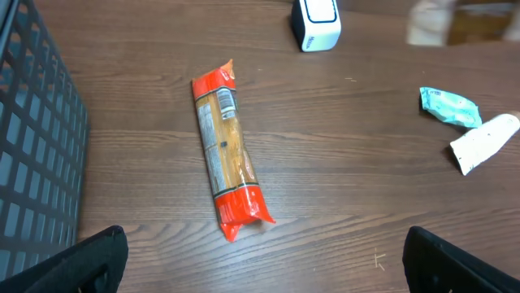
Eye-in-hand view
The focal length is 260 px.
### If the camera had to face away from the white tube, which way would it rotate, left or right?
left

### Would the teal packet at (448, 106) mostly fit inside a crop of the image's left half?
no

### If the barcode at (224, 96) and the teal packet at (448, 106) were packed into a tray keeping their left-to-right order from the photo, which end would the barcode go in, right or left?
left

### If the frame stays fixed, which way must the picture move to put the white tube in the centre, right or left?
left

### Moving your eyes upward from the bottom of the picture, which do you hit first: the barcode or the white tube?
the white tube

